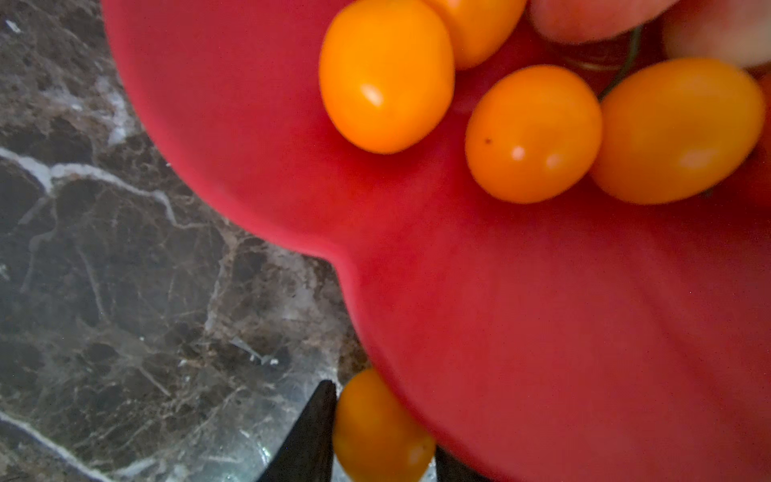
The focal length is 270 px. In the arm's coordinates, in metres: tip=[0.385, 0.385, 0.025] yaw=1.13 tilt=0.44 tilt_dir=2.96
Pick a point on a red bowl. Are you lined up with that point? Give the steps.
Red bowl: pixel (563, 327)
Going straight down, the gripper lands at: (385, 394)
Offset right in the image ≈ 0.047 m
Offset up in the image ≈ 0.032 m
Image right, in the arm's axes = (cos(yaw), sin(yaw)) = (cos(1.13), sin(1.13)) = (0.427, 0.904)
Image up, in the arm's axes = (-sin(yaw), cos(yaw)) = (-0.904, 0.427)
Move = offset right × image right + offset up × image up = 0.047 × (0.427, 0.904) + 0.032 × (-0.904, 0.427) = (-0.009, 0.056) m
Goal = tip + move = (0.385, 0.385) + (-0.009, 0.056) = (0.376, 0.441) m
Length of the move = √((-0.009)² + 0.056²) = 0.057 m
Lined up (within 0.02 m)? 0.057 ≥ 0.02, so no
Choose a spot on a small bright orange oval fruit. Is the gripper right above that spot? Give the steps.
Small bright orange oval fruit: pixel (534, 133)
Going straight down, the gripper lands at: (385, 394)
Offset right in the image ≈ 0.038 m
Offset up in the image ≈ 0.076 m
Image right, in the arm's axes = (cos(yaw), sin(yaw)) = (cos(1.13), sin(1.13)) = (0.427, 0.904)
Image up, in the arm's axes = (-sin(yaw), cos(yaw)) = (-0.904, 0.427)
Move = offset right × image right + offset up × image up = 0.038 × (0.427, 0.904) + 0.076 × (-0.904, 0.427) = (-0.052, 0.067) m
Goal = tip + move = (0.385, 0.385) + (-0.052, 0.067) = (0.333, 0.452) m
Length of the move = √((-0.052)² + 0.067²) = 0.085 m
Lined up (within 0.02 m)? 0.085 ≥ 0.02, so no
